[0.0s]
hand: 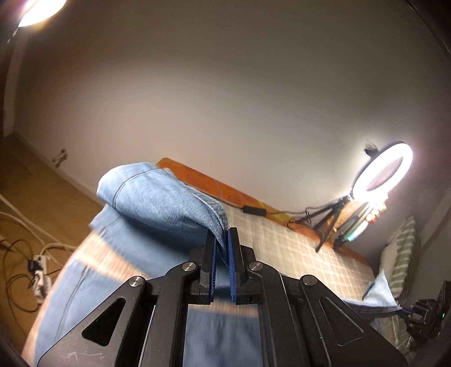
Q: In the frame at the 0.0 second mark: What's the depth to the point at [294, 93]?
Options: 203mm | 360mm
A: 360mm
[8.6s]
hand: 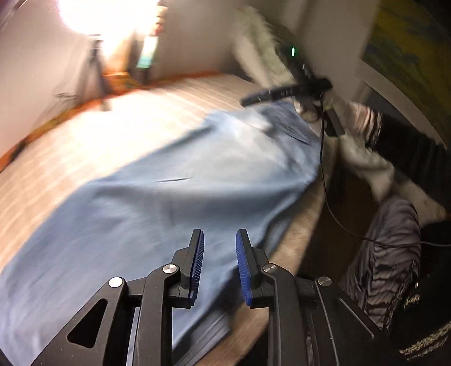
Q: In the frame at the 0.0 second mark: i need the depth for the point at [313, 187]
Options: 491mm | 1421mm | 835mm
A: 491mm
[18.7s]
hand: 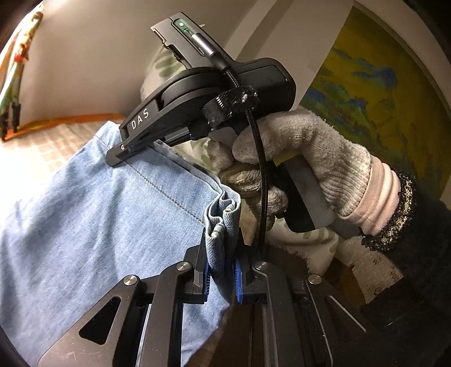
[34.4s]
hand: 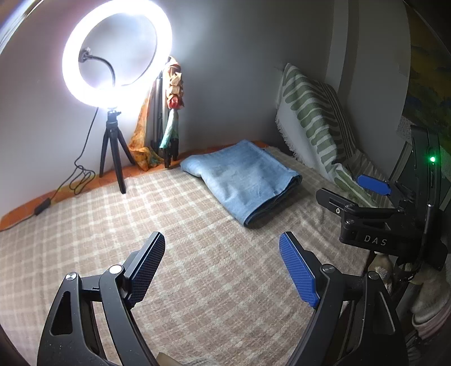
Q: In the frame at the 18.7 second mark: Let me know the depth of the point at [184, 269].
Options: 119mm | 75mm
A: 75mm
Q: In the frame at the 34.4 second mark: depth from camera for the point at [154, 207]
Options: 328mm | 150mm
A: 328mm
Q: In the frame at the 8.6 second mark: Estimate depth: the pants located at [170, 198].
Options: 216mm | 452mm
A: 216mm
